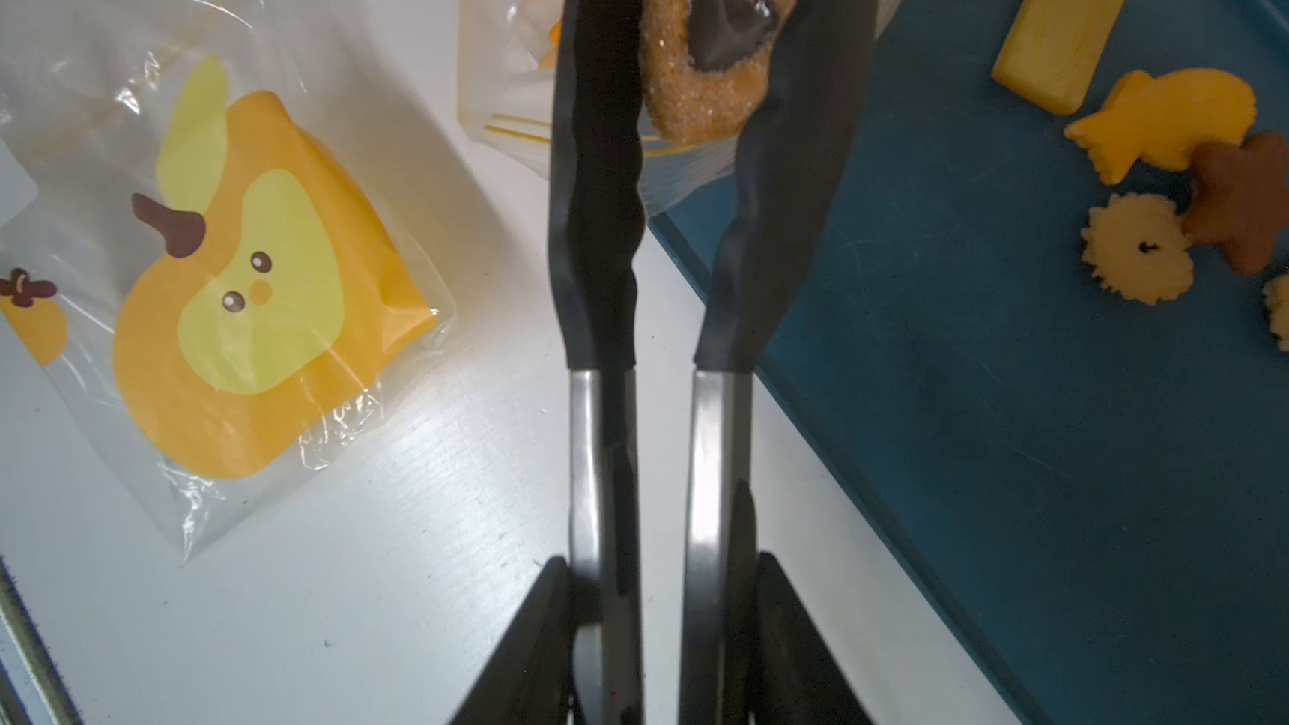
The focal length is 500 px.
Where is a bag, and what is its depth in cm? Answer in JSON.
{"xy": [223, 300], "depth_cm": 18.3}
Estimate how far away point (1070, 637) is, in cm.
20.2
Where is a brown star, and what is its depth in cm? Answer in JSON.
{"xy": [1247, 204], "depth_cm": 19.3}
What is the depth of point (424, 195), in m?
0.217
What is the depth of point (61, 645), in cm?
20.7
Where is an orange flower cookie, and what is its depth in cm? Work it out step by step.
Position in the image: (1137, 244)
Edges: (1135, 194), (1139, 300)
Apparent size = √((1139 - 1135)² + (300 - 194)²) = 106 px
Actual size ≈ 4.0 cm
Depth = focal length × actual size / apparent size = 500 × 4.0 / 106 = 18.9 cm
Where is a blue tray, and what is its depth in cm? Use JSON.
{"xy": [1097, 463], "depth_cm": 20.5}
